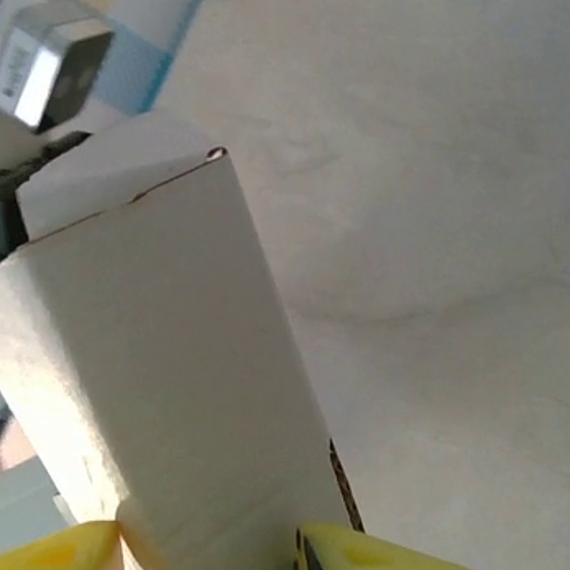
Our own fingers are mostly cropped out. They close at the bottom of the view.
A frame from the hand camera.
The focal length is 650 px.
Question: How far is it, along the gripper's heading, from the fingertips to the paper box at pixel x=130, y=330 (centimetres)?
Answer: About 0.8cm

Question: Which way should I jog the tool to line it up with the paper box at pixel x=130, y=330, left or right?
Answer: Left

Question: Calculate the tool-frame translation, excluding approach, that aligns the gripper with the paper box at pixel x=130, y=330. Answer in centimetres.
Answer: 1.0cm left, 3.2cm up

